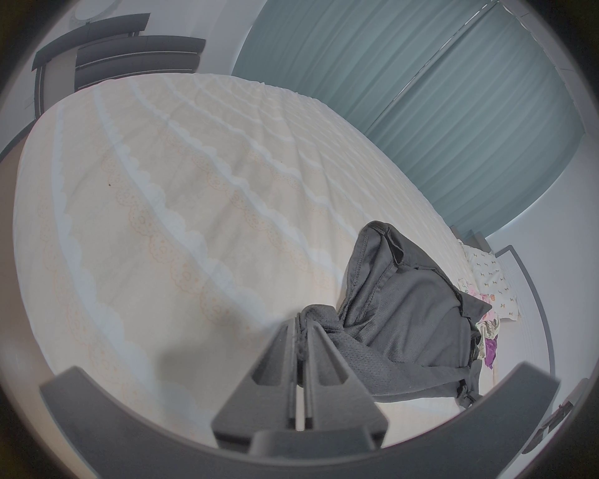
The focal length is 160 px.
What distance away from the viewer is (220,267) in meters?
0.107

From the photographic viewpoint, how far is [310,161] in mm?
261

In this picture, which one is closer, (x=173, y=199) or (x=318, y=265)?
(x=173, y=199)

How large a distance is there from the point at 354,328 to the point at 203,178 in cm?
19.5

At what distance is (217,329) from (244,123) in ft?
0.975

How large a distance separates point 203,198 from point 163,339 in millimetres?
111

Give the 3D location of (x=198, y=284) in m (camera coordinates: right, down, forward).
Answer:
(-0.065, 0.030, 0.093)

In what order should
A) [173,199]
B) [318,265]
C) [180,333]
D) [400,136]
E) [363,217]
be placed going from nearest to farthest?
[180,333]
[173,199]
[318,265]
[363,217]
[400,136]

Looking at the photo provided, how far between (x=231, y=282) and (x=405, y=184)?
0.909 metres

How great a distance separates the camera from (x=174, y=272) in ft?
0.288

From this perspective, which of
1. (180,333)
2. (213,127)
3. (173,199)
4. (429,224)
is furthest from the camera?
(429,224)

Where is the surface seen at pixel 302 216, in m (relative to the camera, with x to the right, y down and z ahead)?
(0.004, -0.025, 0.177)

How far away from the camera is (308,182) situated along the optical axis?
21.9 centimetres

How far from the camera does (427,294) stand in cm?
21.8

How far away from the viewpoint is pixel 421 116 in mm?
917

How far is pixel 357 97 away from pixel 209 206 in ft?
5.337

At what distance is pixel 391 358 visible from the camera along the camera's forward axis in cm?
12.5

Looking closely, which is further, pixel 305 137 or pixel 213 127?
pixel 305 137

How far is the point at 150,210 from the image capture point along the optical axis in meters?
0.095

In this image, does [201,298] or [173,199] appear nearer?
[201,298]

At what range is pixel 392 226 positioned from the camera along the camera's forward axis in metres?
0.243

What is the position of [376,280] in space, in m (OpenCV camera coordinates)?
(0.089, 0.047, 0.173)

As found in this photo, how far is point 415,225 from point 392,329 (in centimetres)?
38.1
